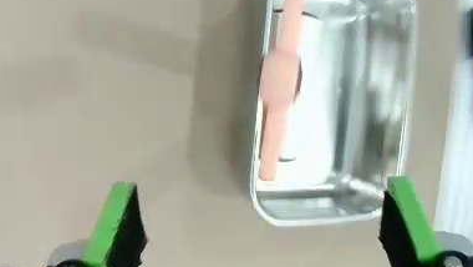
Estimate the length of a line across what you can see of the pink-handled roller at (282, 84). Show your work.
Physical size ≈ 2.3 cm
Endpoints: (261, 81), (297, 86)
Size in pixels = √((297 − 261)² + (86 − 81)²) = 36 px
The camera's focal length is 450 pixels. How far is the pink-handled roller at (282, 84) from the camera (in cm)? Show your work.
Distance = focal length × physical size ÷ size in pixels = 450 × 2.3 ÷ 36 = 28.8 cm
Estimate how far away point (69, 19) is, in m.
0.289
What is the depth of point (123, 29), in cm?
30.4
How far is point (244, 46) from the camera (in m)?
0.341
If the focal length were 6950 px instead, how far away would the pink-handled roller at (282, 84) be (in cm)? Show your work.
Distance = focal length × physical size ÷ size in pixels = 6950 × 2.3 ÷ 36 = 444.0 cm
